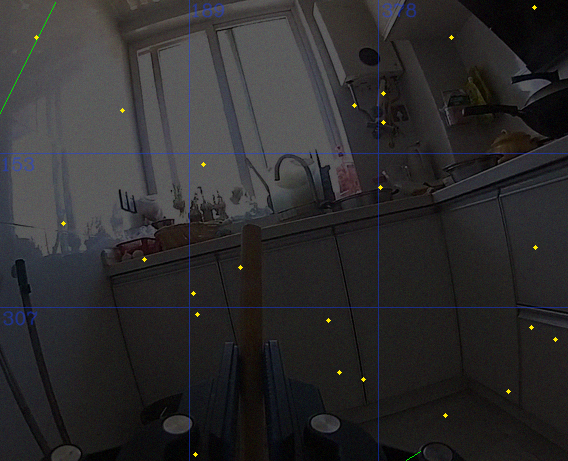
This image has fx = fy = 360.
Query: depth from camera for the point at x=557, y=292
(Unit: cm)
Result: 65.3 cm
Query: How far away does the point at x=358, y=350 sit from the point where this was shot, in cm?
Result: 118.1 cm
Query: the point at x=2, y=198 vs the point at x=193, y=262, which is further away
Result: the point at x=193, y=262
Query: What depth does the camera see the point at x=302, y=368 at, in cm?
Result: 116.9 cm
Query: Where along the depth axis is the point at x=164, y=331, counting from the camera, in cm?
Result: 116.1 cm
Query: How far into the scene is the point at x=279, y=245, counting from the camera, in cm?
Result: 120.0 cm
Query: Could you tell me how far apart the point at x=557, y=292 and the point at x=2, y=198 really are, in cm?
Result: 130.0 cm
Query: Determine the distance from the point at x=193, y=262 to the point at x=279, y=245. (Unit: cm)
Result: 29.3 cm
